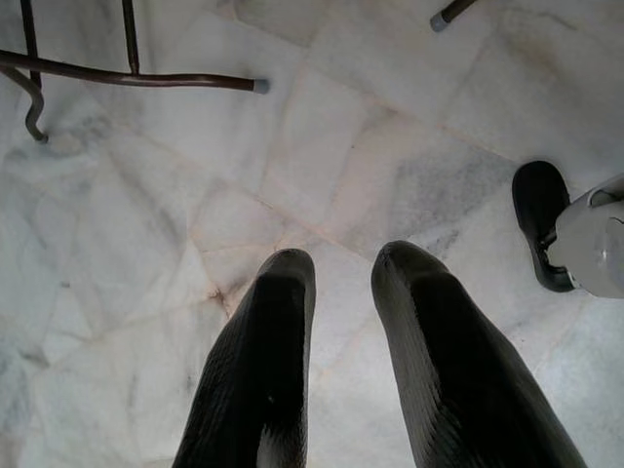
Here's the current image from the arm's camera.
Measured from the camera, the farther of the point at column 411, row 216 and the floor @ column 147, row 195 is the floor @ column 147, row 195.
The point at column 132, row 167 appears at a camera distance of 90.5 cm.
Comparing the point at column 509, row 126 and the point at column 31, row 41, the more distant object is the point at column 31, row 41.
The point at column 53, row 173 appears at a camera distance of 99.5 cm.
